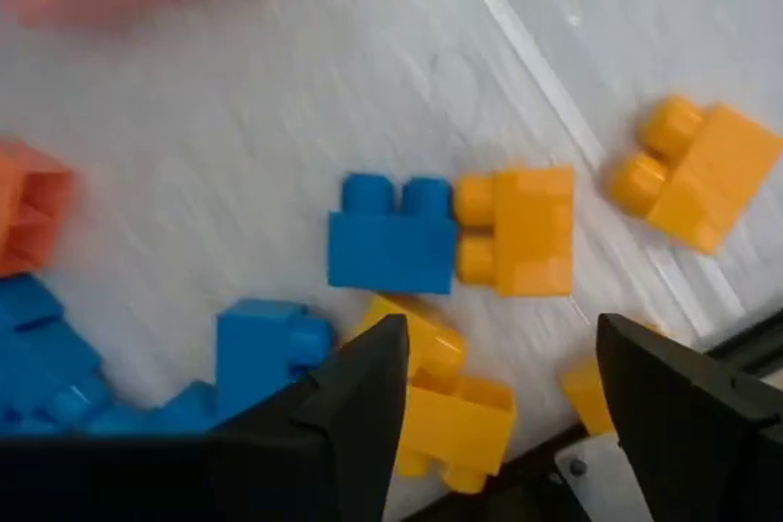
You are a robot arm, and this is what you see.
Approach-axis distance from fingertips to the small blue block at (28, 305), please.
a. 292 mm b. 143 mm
b
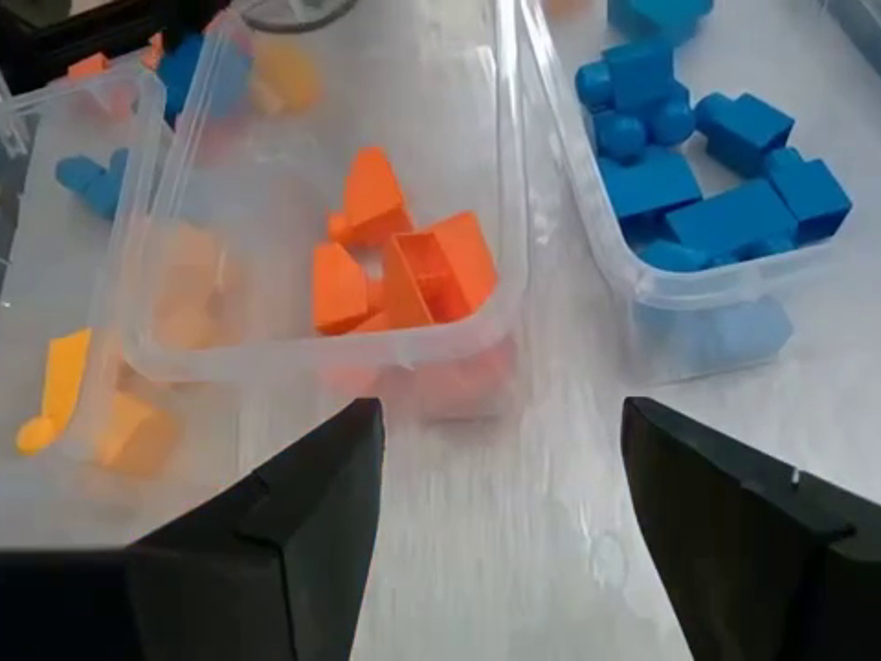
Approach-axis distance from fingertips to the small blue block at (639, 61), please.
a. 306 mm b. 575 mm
a
